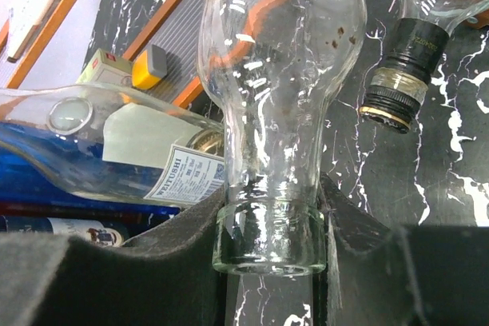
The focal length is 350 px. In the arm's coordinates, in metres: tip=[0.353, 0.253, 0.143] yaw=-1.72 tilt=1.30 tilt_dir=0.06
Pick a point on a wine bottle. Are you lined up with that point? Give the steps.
Wine bottle: at (116, 145)
Where the gripper would land if it went straight down: (394, 212)
Error right in the picture ≈ -0.147 m
Error up in the picture ≈ 0.047 m
Picture right, in the arm's axes = (cos(yaw), sin(yaw)) = (cos(-1.72), sin(-1.72)) = (-0.149, -0.989)
Picture up, in the arm's axes = (-sin(yaw), cos(yaw)) = (0.989, -0.149)
Move = error right * picture right + error up * picture up = -0.147 * (-0.149, -0.989) + 0.047 * (0.989, -0.149) = (0.068, 0.138) m
Target = tip + move = (0.353, 0.253) + (0.068, 0.138) = (0.421, 0.391) m
Distance to move = sqrt(0.068^2 + 0.138^2) = 0.154 m
Lined up (within 0.02 m)? 0.154 >= 0.02, so no
